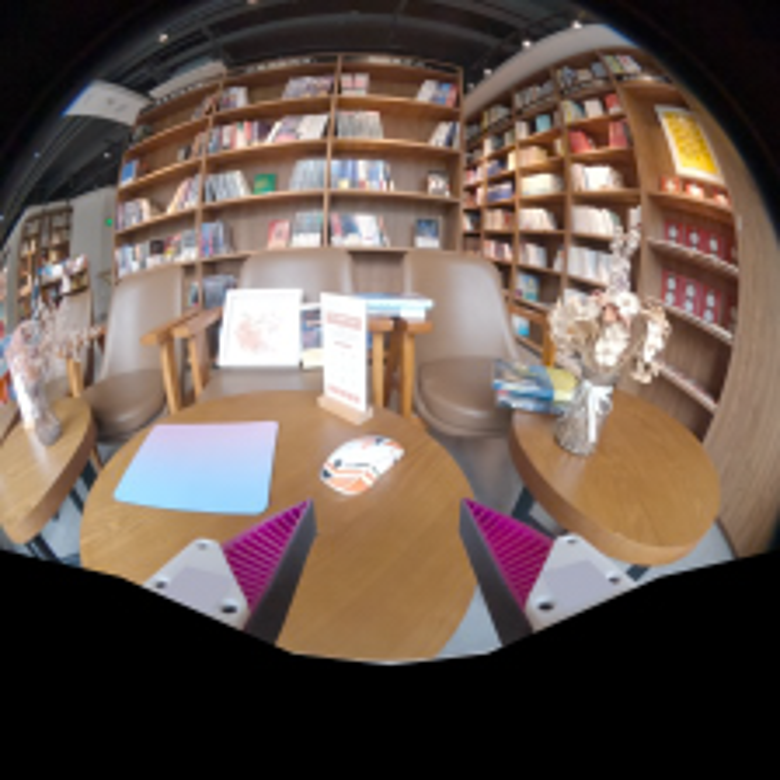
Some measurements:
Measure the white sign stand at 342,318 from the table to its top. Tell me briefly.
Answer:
It stands 19.5 cm high.
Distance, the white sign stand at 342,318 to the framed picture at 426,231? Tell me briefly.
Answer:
That's roughly 171.3 cm.
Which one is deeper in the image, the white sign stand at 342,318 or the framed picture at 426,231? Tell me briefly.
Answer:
The framed picture is further away.
